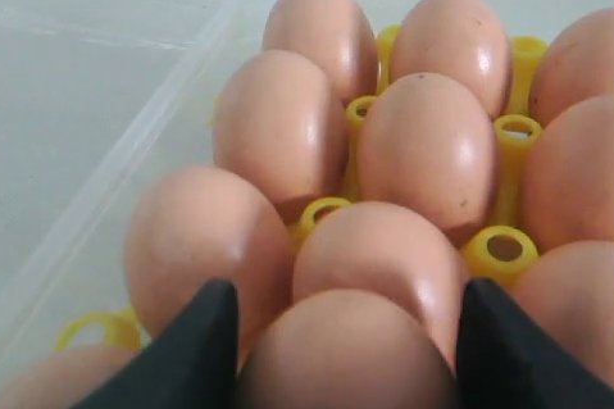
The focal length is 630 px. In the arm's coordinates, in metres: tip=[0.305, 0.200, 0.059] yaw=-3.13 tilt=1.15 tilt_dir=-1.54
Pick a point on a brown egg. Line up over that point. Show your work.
Brown egg: pixel (345, 401)
Going straight down, the gripper lands at: (351, 323)
Error right in the image ≈ 0.000 m
Error up in the image ≈ -0.023 m
Image right, in the arm's axes = (cos(yaw), sin(yaw)) = (cos(-3.13), sin(-3.13)) = (-1.000, -0.012)
Image up, in the arm's axes = (-sin(yaw), cos(yaw)) = (0.012, -1.000)
Move = error right × image right + error up × image up = 0.000 × (-1.000, -0.012) + (-0.023) × (0.012, -1.000) = (0.000, 0.023) m
New position = tip + move = (0.305, 0.200) + (0.000, 0.023) = (0.305, 0.223) m
Distance to move = √(0.000² + 0.023²) = 0.023 m
Lined up already (within 0.02 m)? 0.023 ≥ 0.02, so no
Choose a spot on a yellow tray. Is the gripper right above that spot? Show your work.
Yellow tray: pixel (505, 250)
Going straight down, the gripper lands at: (351, 323)
Error right in the image ≈ 0.041 m
Error up in the image ≈ 0.042 m
Image right, in the arm's axes = (cos(yaw), sin(yaw)) = (cos(-3.13), sin(-3.13)) = (-1.000, -0.012)
Image up, in the arm's axes = (-sin(yaw), cos(yaw)) = (0.012, -1.000)
Move = error right × image right + error up × image up = 0.041 × (-1.000, -0.012) + 0.042 × (0.012, -1.000) = (-0.040, -0.042) m
New position = tip + move = (0.305, 0.200) + (-0.040, -0.042) = (0.265, 0.158) m
Distance to move = √((-0.040)² + (-0.042)²) = 0.058 m
Lined up (within 0.02 m)? 0.058 ≥ 0.02, so no
